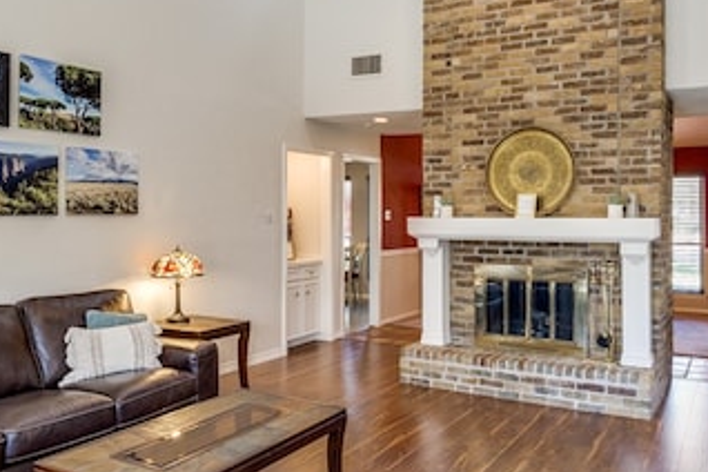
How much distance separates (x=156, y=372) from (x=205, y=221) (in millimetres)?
1775

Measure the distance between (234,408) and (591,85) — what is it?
3.75 meters

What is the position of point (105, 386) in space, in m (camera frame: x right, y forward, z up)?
(-1.43, 3.72, -0.86)

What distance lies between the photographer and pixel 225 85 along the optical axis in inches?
222

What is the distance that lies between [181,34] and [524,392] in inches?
154

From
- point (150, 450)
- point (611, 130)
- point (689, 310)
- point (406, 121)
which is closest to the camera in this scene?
point (150, 450)

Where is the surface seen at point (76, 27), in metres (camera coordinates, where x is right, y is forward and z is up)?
(-1.92, 4.46, 1.45)

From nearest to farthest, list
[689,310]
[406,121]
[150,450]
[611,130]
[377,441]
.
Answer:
[150,450] → [377,441] → [611,130] → [406,121] → [689,310]

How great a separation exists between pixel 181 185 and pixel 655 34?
12.7ft

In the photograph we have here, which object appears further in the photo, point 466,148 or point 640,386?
point 466,148

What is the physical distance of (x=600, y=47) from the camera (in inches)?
201

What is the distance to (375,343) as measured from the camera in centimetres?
709

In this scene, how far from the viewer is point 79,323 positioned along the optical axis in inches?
164

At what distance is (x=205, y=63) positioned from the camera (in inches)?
215

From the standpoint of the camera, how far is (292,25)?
6368mm

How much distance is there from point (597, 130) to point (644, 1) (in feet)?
3.31

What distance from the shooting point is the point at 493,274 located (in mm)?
5627

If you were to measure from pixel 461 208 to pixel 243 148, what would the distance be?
6.62 ft

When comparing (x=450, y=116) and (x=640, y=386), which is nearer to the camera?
(x=640, y=386)

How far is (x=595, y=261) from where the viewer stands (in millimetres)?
5239

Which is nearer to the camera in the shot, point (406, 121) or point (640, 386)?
point (640, 386)

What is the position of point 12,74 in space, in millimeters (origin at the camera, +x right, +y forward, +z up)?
(-2165, 4067, 1024)

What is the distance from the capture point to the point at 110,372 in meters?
3.94
